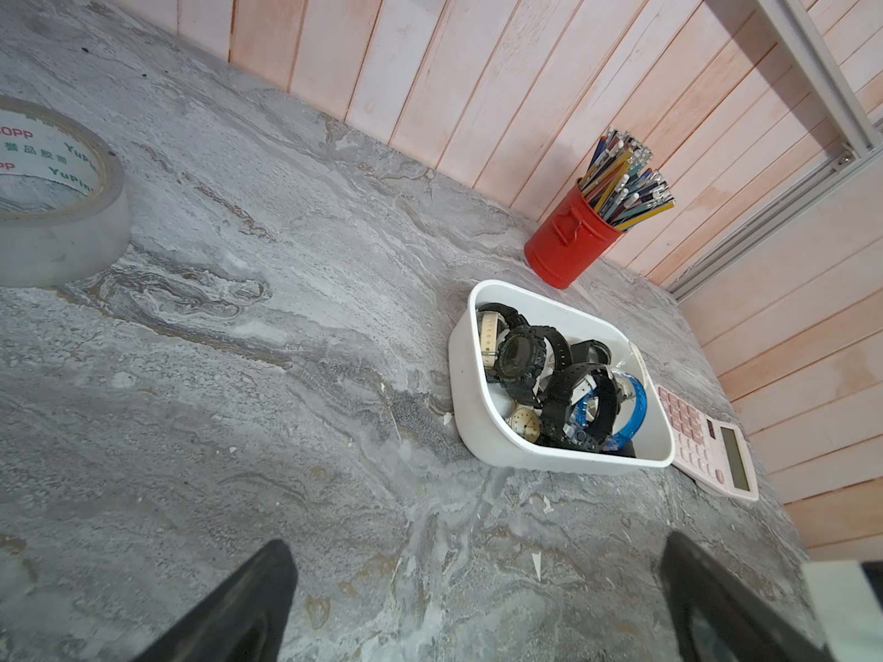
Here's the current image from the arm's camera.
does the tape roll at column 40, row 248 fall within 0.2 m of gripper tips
nope
